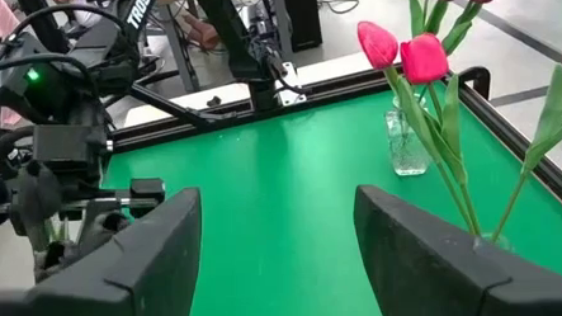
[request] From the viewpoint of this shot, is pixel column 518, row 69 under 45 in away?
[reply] No
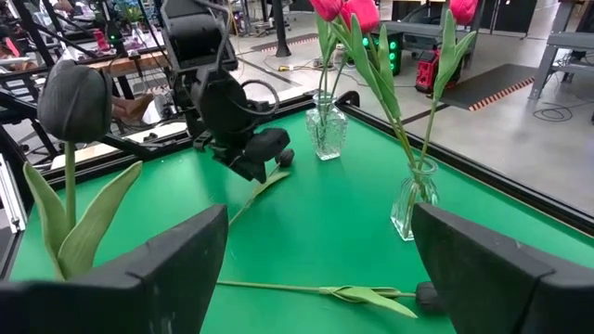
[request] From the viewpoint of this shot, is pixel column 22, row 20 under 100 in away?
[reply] Yes
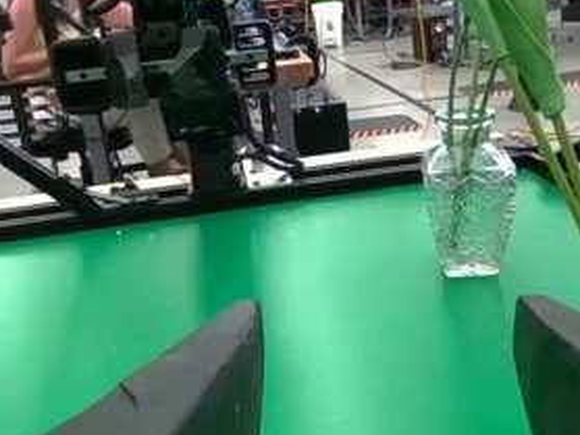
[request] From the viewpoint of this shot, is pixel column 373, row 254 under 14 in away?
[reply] No
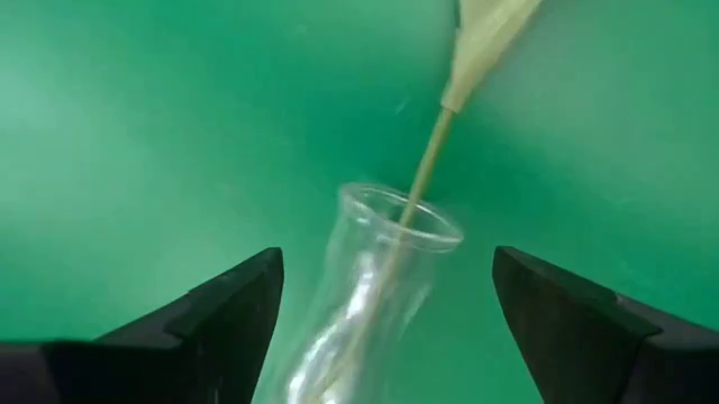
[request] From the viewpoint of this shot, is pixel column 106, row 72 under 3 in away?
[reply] No
